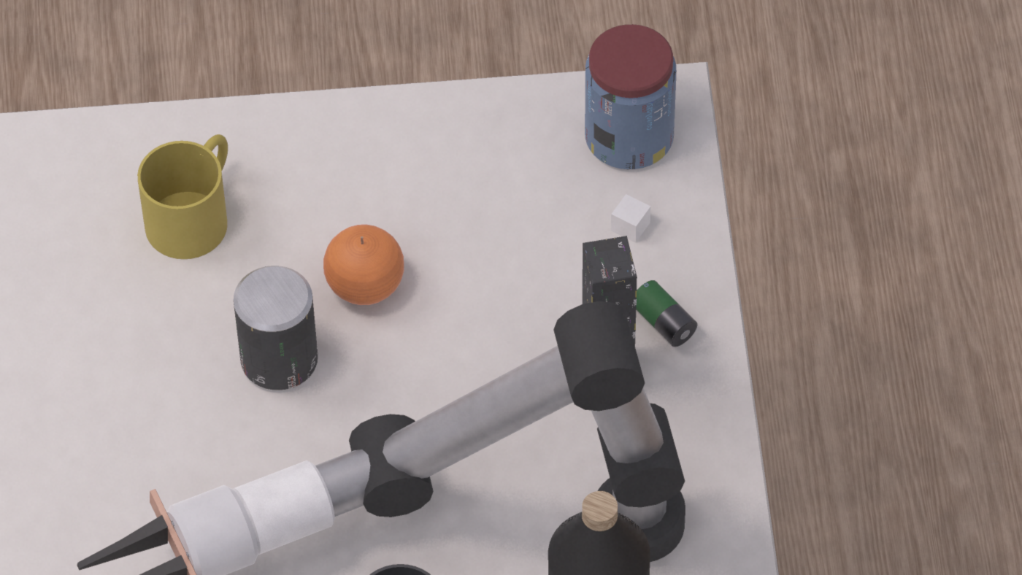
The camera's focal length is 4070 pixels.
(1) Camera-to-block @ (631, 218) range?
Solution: Approximately 12.9 feet.
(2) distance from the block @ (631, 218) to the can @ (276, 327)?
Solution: About 1.3 feet apart.
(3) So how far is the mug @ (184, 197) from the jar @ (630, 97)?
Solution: ~1.5 feet
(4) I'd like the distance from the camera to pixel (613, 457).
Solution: I'd say 12.0 feet.
